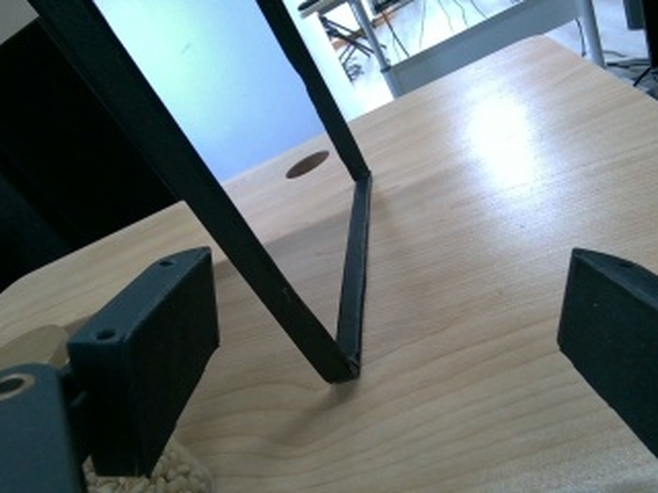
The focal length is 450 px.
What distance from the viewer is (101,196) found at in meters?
1.594

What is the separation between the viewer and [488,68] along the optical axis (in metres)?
0.417

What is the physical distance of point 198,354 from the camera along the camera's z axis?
0.311ft

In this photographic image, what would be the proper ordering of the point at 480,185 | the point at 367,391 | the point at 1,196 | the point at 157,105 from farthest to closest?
the point at 1,196 > the point at 480,185 > the point at 367,391 > the point at 157,105

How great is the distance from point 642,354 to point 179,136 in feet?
0.388

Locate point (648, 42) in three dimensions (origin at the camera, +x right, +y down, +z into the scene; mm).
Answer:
(771, -493, 1036)

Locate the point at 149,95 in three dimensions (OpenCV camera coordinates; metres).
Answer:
(-0.048, -0.040, 0.121)

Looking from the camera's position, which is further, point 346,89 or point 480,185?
point 346,89

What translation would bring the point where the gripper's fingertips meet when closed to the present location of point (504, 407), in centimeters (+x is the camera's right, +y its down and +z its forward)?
(4.2, 4.3, 2.7)

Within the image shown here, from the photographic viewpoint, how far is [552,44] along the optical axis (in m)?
0.386

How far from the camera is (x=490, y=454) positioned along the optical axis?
0.423ft

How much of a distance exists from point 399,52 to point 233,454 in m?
1.988

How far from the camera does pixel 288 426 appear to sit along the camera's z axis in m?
0.178

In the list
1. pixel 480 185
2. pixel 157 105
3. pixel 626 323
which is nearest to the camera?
pixel 626 323

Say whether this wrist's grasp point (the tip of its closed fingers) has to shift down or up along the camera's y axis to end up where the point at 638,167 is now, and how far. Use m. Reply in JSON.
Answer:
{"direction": "up", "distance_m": 0.045}

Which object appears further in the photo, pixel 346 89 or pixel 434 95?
pixel 346 89

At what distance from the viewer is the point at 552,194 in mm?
213

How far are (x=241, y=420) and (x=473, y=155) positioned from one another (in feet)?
0.689

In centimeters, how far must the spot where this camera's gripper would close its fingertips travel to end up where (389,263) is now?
12.4

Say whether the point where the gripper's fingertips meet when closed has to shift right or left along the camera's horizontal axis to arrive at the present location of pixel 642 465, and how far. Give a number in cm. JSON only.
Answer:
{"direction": "right", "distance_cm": 6.5}

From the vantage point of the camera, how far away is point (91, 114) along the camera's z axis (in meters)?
1.543

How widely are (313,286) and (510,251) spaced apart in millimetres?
109

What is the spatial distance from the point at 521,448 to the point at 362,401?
2.39 inches

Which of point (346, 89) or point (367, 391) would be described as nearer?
point (367, 391)

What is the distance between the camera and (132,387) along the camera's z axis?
0.229ft

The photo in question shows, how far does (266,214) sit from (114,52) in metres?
0.275

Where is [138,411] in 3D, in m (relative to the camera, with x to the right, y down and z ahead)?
(-0.030, 0.026, 0.072)
